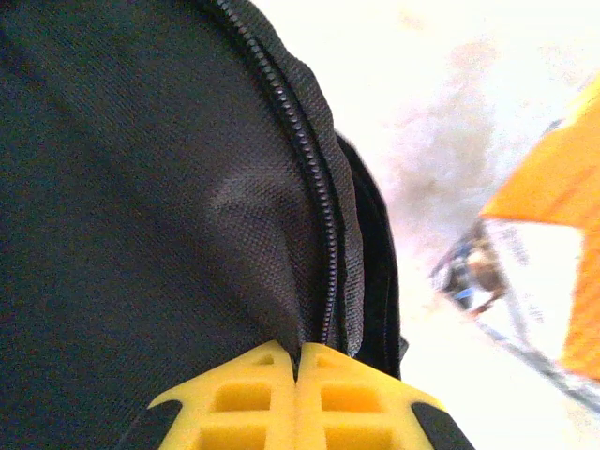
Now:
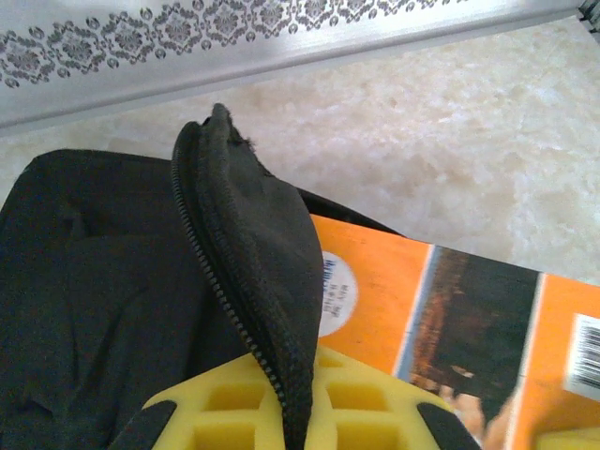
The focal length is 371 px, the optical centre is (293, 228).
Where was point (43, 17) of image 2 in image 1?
out of view
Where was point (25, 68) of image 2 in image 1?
out of view
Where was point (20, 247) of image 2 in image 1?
out of view
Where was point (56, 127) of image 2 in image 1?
out of view
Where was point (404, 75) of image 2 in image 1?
out of view
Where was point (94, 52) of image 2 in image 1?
out of view
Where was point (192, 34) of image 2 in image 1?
out of view
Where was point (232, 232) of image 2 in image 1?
moved
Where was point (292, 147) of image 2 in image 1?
out of view
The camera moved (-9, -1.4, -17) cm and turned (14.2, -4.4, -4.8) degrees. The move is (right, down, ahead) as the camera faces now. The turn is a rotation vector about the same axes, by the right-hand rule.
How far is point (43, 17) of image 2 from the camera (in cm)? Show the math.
Match in image 1: out of view, so can't triangulate
Depth ≈ 38.9 cm
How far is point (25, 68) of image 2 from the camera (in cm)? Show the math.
Match in image 1: out of view, so can't triangulate
Depth ≈ 43.1 cm
